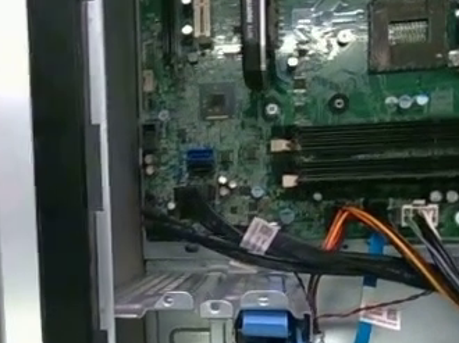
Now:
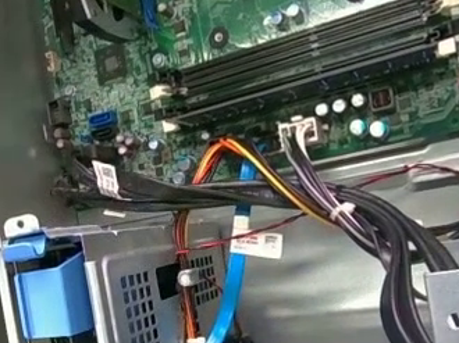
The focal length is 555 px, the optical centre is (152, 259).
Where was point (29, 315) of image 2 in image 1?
out of view
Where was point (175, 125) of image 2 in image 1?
[295, 182]
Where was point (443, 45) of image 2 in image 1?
out of view
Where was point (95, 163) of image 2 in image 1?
[256, 219]
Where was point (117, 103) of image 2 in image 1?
[216, 141]
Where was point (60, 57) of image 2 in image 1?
[157, 78]
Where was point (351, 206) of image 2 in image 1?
out of view
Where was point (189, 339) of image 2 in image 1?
out of view
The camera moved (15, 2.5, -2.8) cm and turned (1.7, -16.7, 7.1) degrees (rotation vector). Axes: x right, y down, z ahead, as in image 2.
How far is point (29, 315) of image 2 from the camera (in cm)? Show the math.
Same point in image 1: out of view, so can't triangulate
Depth ~ 21.4 cm
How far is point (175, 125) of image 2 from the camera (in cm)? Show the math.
Same point in image 1: (295, 182)
Lens distortion: small
Corrected for the turn = (295, 182) rotated by (-1.7, 16.7, -7.1) degrees = (474, 160)
Disparity in x = 474 - 175 = 299 px
Pixels from centre = 474 - 152 = 322 px
Depth = (focal length * move right - pixels from centre * move ahead) / disparity = (555 * 15 - 322 * (-2.8)) / 299 = (8325 - (-901.6)) / 299 = 9226.6 / 299 = 30.9 cm
